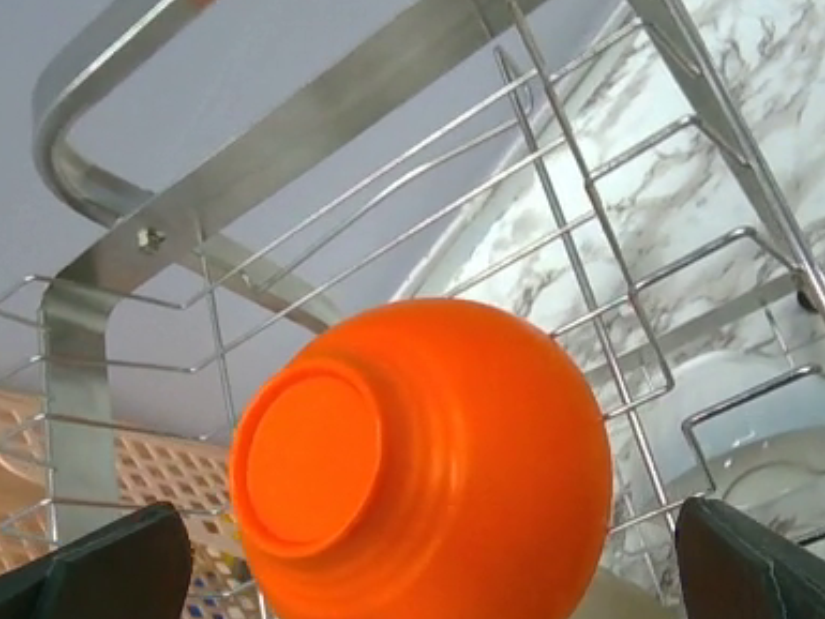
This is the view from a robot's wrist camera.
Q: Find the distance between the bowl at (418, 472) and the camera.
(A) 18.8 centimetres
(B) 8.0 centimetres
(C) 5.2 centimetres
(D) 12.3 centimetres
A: A
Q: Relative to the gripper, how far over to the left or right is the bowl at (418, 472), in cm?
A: 0.5 centimetres left.
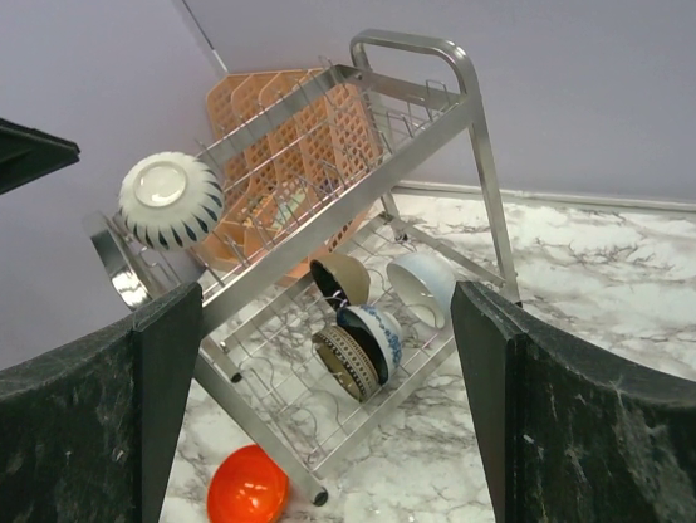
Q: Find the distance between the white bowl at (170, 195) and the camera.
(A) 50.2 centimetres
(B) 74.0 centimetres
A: A
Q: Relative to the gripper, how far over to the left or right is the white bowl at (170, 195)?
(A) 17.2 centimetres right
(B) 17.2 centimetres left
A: B
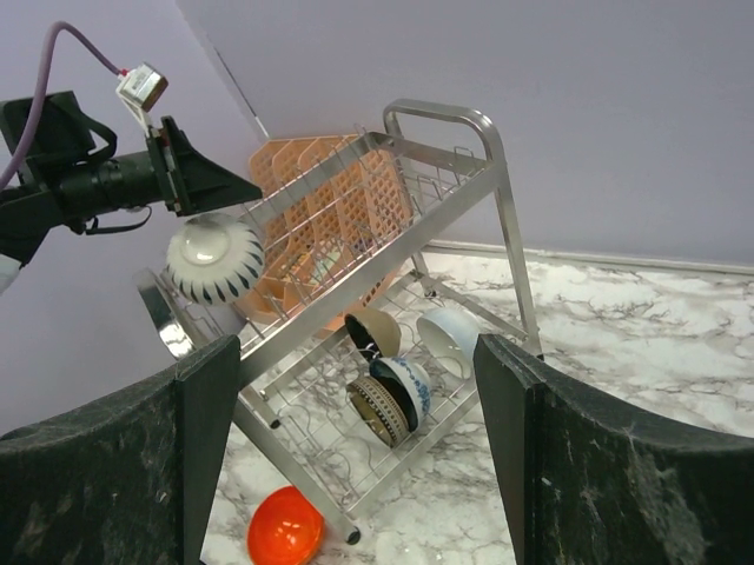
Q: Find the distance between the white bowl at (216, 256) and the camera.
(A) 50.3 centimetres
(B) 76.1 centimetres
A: A
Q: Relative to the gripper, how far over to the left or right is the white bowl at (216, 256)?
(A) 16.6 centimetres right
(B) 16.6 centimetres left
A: B
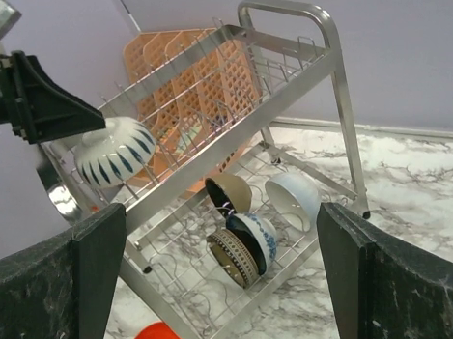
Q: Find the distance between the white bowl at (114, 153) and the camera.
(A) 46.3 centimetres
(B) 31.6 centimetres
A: A
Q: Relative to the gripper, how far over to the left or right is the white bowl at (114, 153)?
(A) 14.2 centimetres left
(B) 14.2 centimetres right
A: A
